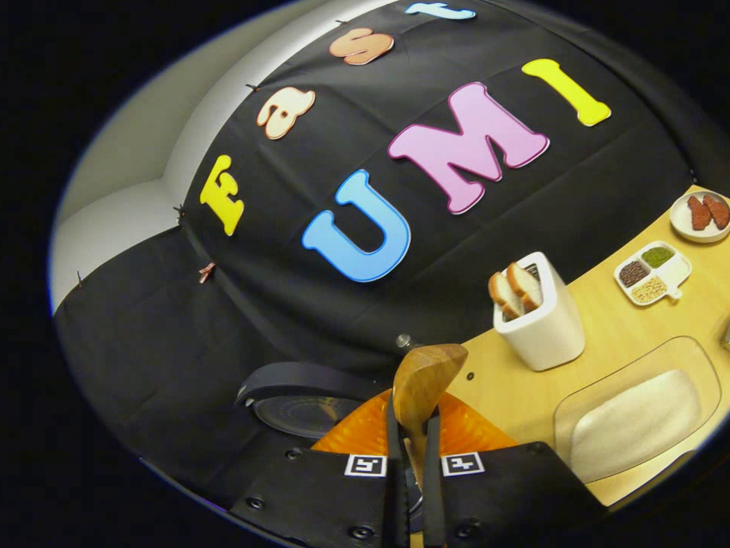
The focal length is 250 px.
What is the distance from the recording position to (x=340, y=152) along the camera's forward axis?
0.628 metres

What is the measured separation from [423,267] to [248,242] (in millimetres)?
648

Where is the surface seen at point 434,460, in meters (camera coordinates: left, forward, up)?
(-0.020, 0.059, -0.076)

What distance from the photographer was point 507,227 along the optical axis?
53.8cm

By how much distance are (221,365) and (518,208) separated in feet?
3.961

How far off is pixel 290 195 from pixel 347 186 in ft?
0.690

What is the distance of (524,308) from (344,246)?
1.769ft

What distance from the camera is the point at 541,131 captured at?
1.280 feet

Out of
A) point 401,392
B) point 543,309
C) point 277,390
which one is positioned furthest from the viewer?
point 543,309

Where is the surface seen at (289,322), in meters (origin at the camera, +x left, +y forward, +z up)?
(0.294, 0.880, -0.203)

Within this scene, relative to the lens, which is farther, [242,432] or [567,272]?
[242,432]

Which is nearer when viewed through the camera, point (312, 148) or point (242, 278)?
point (312, 148)

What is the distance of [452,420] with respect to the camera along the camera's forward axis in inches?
3.43

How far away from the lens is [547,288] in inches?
12.95

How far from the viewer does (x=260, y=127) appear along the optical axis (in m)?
0.686

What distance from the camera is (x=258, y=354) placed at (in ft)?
2.991

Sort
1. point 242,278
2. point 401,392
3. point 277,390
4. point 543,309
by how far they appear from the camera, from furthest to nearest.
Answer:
point 242,278
point 543,309
point 277,390
point 401,392

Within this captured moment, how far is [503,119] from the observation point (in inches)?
16.61

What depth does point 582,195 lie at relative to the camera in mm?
409

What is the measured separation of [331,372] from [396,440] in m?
0.184

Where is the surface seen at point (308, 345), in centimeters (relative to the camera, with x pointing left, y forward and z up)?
(22.6, 88.1, -30.3)

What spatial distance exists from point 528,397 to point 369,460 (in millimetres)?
439

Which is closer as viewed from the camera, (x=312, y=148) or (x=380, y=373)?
(x=312, y=148)
